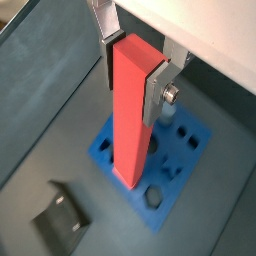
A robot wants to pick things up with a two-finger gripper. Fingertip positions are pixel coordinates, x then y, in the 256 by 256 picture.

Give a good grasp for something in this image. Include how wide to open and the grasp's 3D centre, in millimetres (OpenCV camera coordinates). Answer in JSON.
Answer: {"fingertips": [[67, 211], [78, 195]], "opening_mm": 39, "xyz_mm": [-139, 151, 412]}

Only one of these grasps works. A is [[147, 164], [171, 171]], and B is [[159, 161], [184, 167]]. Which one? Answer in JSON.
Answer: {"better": "B", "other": "finger_hits_object"}

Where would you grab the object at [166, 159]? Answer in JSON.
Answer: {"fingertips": [[163, 179], [177, 154]]}

